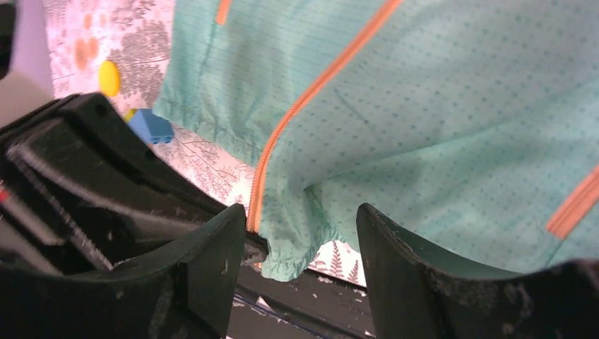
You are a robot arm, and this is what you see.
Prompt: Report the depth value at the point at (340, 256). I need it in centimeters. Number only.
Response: 27.4

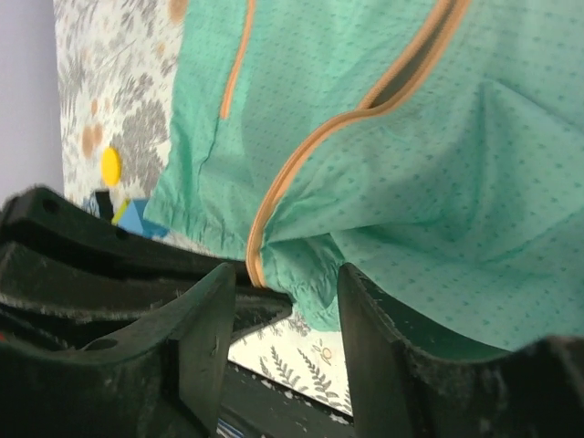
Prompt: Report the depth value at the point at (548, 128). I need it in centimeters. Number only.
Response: 16.2

